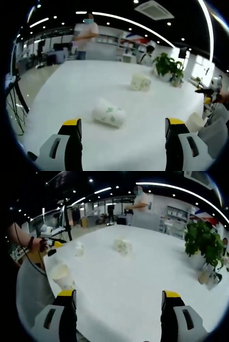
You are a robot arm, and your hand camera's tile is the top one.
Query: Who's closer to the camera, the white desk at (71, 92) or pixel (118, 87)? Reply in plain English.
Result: In the comparison between the white desk at (71, 92) and pixel (118, 87), the closer to the camera is the white desk at (71, 92).
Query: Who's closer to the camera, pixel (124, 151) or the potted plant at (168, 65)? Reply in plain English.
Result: In the comparison between pixel (124, 151) and the potted plant at (168, 65), the closer to the camera is pixel (124, 151).
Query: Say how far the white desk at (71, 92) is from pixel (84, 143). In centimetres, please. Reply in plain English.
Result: The estimated distance from pixel (84, 143) to the white desk at (71, 92) is 24 cm.
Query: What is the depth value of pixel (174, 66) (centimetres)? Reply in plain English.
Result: Relative to the camera, pixel (174, 66) sits at a depth of 61 cm.
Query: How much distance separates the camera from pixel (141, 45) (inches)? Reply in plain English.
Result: The range from the camera to pixel (141, 45) is 203 in.
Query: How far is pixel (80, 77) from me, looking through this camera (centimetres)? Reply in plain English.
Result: The z-distance from the camera to pixel (80, 77) is 44 cm.
